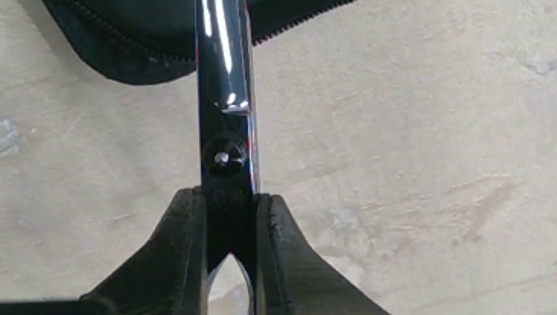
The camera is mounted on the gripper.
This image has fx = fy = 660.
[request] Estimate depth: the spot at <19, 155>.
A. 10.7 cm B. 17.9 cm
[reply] B. 17.9 cm
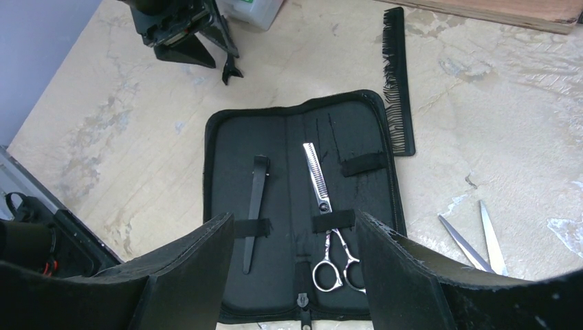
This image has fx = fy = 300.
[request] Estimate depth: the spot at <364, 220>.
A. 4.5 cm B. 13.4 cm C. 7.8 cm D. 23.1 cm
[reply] B. 13.4 cm
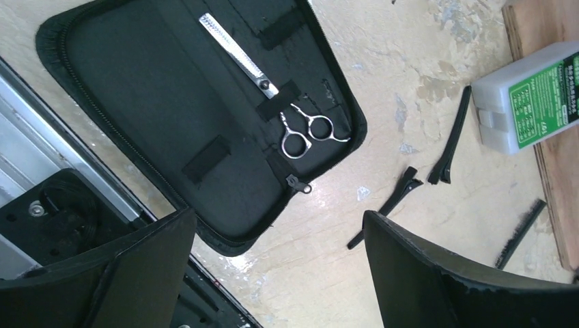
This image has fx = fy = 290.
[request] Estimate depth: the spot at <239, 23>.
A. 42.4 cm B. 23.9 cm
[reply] B. 23.9 cm
